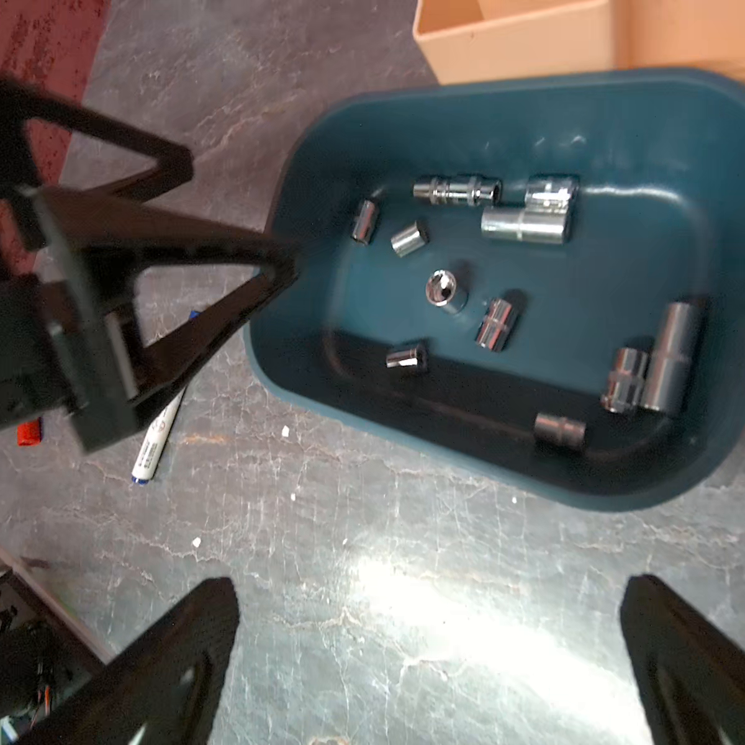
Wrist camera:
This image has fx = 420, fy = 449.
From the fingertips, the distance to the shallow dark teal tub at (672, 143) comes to 20.7cm.
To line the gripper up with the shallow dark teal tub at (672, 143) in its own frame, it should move 11.2cm right and 8.7cm up.
